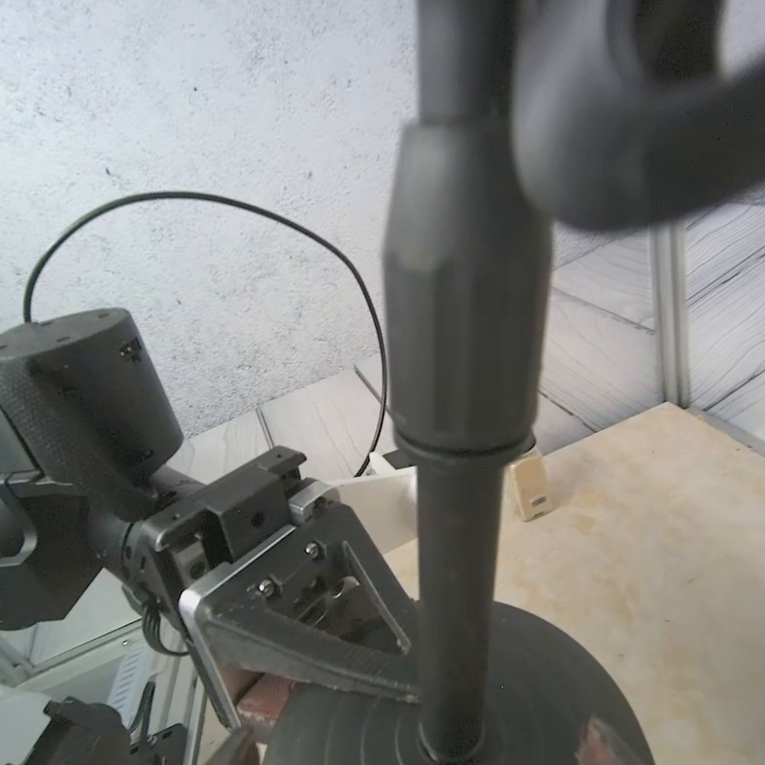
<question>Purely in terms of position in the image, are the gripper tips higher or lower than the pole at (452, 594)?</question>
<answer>The gripper tips are lower in the image.</answer>
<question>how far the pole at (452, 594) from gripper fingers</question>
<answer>Estimated at 26 mm.</answer>
